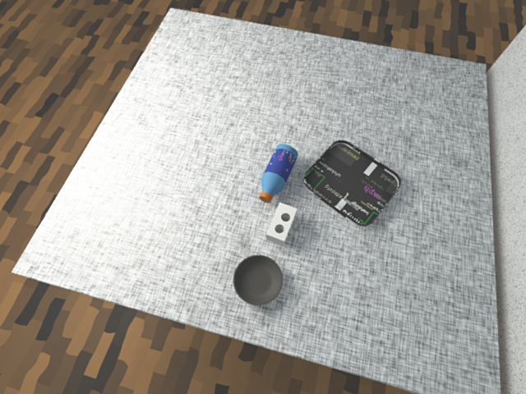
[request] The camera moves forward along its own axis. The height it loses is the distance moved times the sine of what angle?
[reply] 65 deg
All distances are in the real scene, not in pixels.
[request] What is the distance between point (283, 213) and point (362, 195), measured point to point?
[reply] 8.3 inches
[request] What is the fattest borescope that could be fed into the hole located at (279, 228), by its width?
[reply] 0.8 inches
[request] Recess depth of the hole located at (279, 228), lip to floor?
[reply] 1.0 inches
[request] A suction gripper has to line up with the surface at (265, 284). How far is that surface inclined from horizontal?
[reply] 1 deg
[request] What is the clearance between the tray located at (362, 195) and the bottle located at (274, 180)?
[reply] 1.3 inches
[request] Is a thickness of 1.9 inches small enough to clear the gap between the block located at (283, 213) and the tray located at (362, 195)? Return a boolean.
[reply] true
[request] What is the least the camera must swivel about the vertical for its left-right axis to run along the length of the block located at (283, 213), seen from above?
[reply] 68 deg
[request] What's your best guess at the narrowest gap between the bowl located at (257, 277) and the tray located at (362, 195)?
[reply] 7.7 inches
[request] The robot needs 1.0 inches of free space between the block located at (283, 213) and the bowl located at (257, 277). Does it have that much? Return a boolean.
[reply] true
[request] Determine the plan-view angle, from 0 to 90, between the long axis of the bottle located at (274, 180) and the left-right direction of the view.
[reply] 67 deg
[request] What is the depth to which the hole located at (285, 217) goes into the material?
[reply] 1.1 inches
